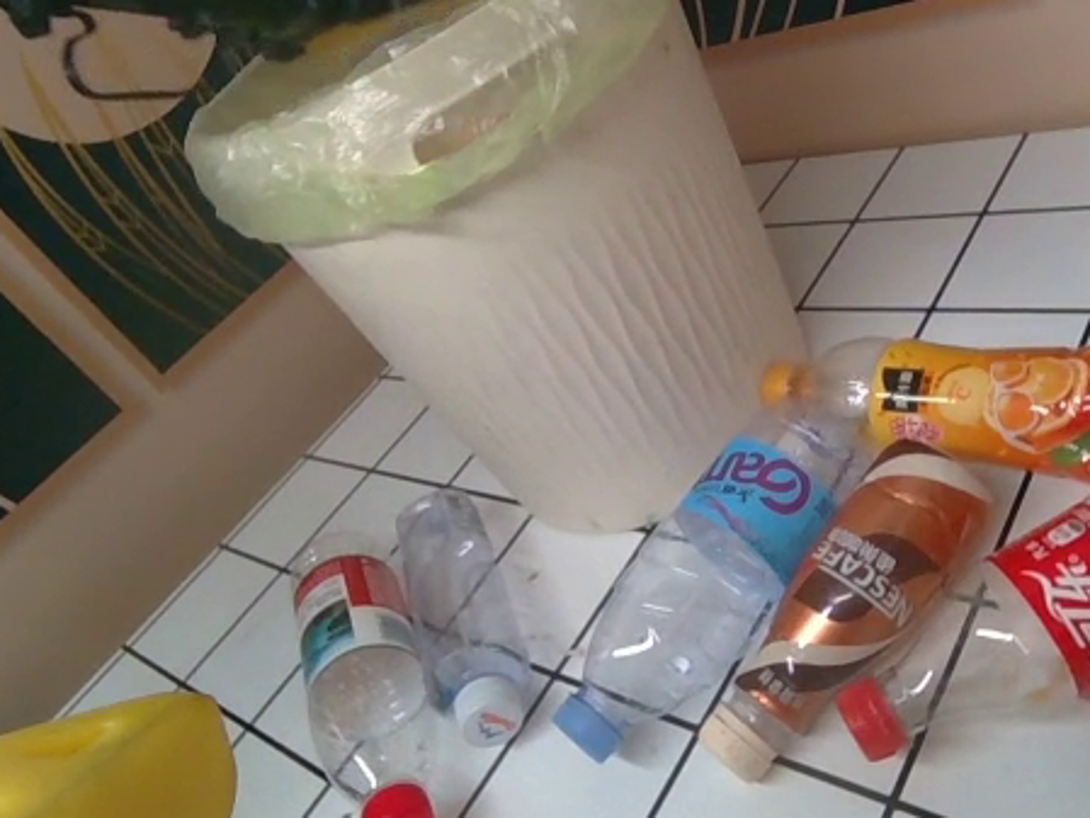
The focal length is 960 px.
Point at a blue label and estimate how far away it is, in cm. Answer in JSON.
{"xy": [756, 493], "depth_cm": 45.2}
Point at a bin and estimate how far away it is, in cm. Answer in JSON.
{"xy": [503, 180], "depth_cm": 41.7}
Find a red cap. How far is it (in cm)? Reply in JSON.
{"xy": [396, 816], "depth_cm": 43.2}
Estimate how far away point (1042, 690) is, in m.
0.35
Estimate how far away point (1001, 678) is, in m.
0.38
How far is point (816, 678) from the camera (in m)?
0.40
